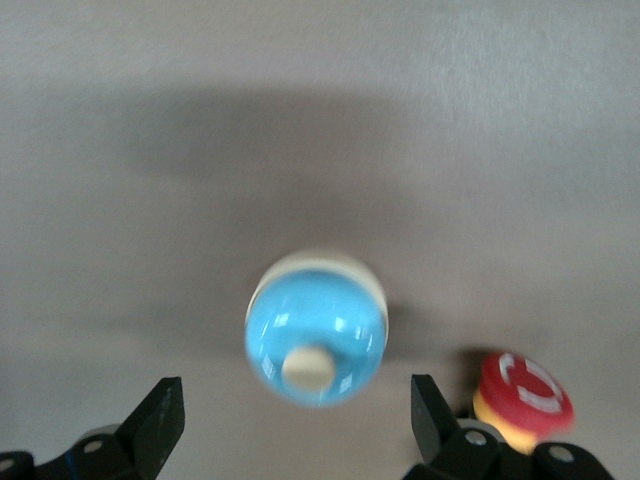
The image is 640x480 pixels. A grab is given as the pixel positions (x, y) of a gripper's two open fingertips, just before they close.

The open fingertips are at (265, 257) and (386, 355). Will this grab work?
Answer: Yes

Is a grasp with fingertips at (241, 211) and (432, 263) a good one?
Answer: No

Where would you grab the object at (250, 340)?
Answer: [[232, 308], [407, 316]]

